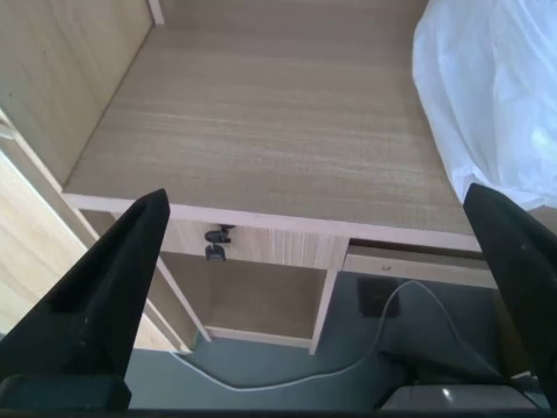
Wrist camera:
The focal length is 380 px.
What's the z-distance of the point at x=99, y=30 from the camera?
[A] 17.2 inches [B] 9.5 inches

A

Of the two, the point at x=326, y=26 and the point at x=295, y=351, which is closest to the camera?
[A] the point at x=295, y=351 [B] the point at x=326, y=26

B

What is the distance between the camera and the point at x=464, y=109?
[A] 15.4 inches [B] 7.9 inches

A

